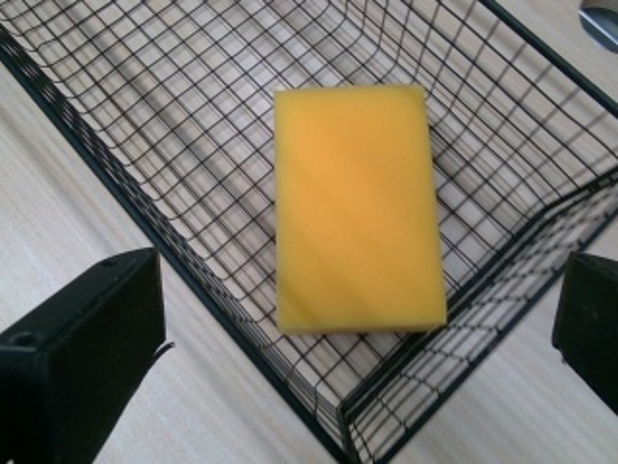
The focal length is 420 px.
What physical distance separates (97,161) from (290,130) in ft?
0.24

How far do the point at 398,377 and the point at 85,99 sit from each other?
0.22m

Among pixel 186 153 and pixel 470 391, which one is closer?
pixel 470 391

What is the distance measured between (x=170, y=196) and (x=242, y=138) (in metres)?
0.05

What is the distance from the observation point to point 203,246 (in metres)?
0.21

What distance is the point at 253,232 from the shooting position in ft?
0.69

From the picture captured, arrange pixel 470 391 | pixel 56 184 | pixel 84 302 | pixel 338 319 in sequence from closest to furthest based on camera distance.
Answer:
pixel 84 302 → pixel 338 319 → pixel 470 391 → pixel 56 184

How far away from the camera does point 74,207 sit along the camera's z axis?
21.5 cm

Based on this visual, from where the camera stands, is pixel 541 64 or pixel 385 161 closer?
pixel 385 161

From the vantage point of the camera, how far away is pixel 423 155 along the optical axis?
0.17 m

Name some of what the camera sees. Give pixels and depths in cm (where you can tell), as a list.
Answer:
- basket (497, 298)
- sponge (356, 205): 16.5 cm

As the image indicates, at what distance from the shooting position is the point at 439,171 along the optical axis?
22.0cm

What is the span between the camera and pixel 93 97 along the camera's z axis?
231 millimetres

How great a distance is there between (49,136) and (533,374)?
27.2cm

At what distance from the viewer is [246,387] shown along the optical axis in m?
0.19

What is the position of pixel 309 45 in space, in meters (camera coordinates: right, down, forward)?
(0.001, -0.105, 0.237)

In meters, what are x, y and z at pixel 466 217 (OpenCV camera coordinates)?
(0.081, -0.007, 0.214)

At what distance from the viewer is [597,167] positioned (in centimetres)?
22.0
